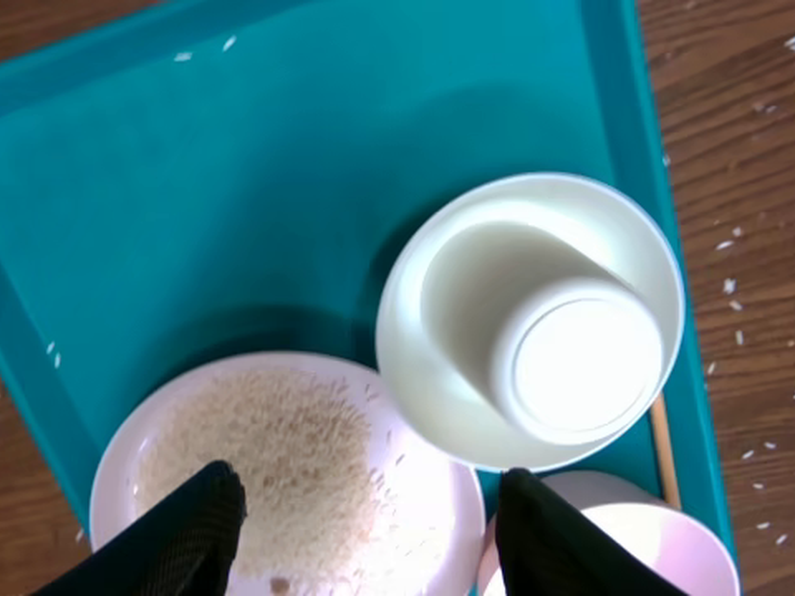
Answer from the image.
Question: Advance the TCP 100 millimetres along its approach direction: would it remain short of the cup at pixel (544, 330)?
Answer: no

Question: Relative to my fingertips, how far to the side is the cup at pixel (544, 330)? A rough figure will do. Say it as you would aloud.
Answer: right: fifty-three millimetres

